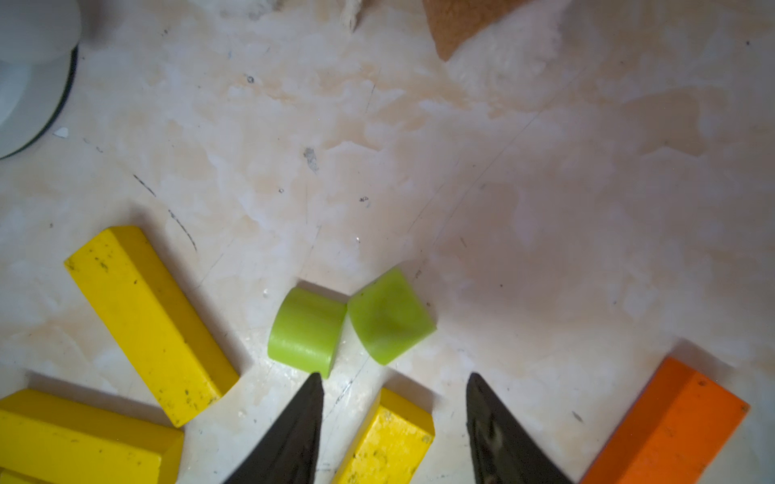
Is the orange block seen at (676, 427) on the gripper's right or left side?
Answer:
To line up with the orange block seen at (676, 427), the gripper must shift right.
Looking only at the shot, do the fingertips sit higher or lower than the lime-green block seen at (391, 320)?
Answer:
In the shot, the fingertips appear lower than the lime-green block seen at (391, 320).
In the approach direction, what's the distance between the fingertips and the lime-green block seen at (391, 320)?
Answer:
The forward distance from the fingertips along the approach axis to the lime-green block seen at (391, 320) is 3.4 cm.
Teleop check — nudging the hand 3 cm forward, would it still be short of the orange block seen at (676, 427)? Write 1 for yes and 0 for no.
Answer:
0
